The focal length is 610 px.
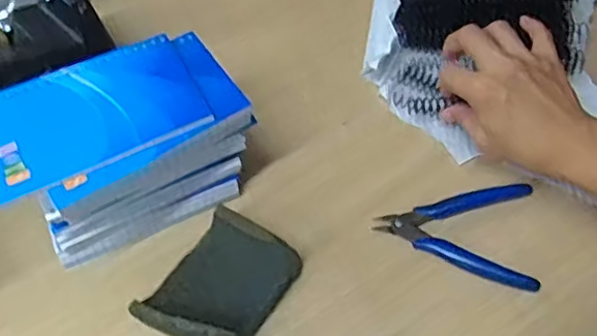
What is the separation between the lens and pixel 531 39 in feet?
1.485

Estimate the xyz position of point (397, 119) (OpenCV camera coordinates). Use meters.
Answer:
(0.085, -0.042, 0.513)

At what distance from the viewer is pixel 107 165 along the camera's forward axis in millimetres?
382

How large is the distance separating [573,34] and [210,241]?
36.4 centimetres

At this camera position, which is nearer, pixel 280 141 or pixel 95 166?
pixel 95 166

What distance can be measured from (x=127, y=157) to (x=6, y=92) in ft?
0.308

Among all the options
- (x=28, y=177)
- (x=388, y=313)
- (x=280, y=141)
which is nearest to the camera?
(x=28, y=177)

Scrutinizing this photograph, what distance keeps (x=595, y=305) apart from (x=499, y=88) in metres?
0.174

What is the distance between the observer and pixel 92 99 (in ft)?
1.327

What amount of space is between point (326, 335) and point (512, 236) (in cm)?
15.9

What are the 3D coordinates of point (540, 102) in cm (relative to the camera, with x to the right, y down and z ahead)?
(16.8, -4.5, 40.8)

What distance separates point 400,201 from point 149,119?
0.194 m

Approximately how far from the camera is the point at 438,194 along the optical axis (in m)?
0.469

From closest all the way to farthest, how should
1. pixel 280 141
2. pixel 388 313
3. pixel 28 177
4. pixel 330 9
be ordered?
1. pixel 28 177
2. pixel 388 313
3. pixel 280 141
4. pixel 330 9

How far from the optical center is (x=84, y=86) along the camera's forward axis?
0.410 metres

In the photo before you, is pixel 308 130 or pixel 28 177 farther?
pixel 308 130

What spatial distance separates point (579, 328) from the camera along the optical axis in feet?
1.381

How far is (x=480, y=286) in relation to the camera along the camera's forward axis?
17.05 inches

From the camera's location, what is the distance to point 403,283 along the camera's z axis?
436mm

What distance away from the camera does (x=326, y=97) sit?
541mm

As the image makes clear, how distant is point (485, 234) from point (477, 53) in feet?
0.446

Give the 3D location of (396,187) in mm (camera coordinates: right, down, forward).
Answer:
(77, 15, 474)

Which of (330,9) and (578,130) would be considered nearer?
(578,130)
